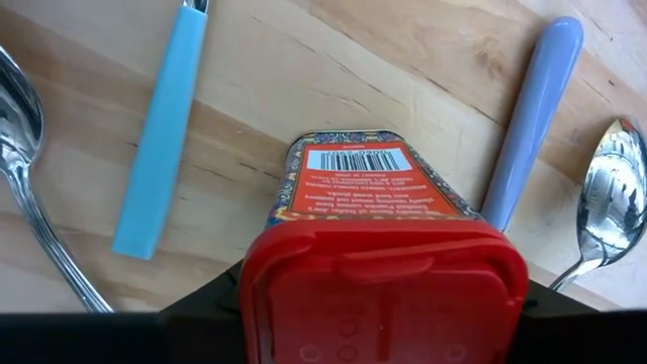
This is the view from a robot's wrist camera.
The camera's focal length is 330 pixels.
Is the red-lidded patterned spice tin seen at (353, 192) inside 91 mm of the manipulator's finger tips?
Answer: yes
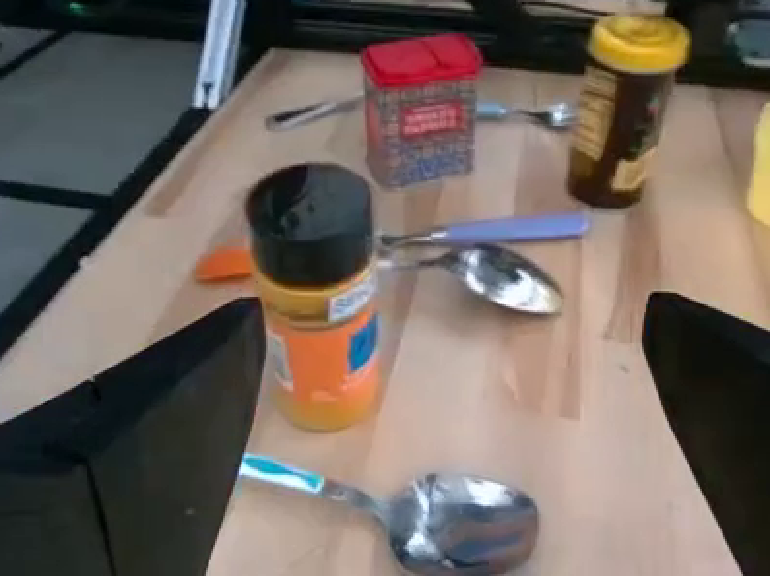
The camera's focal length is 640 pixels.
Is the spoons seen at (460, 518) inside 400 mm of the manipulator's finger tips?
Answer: yes
